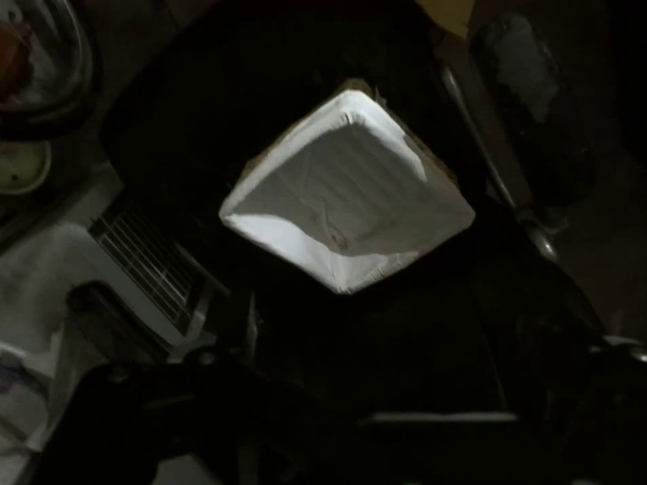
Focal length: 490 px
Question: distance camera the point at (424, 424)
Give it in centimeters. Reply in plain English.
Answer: From the viewpoint of this photo, the point at (424, 424) is 9.6 cm away.

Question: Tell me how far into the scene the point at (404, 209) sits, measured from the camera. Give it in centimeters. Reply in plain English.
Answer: The distance between the lens and the point at (404, 209) is 84.2 cm.

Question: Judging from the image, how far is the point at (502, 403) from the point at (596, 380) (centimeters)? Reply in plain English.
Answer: Measured in 3D, the distance from the point at (502, 403) to the point at (596, 380) is 59.9 cm.

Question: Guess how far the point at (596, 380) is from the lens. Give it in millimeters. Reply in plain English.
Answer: Looking through the camera, the point at (596, 380) is about 106 mm away.

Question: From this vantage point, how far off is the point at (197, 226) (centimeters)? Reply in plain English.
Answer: The point at (197, 226) appears at a camera distance of 84.4 cm.

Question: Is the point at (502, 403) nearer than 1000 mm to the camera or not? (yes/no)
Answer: Yes.

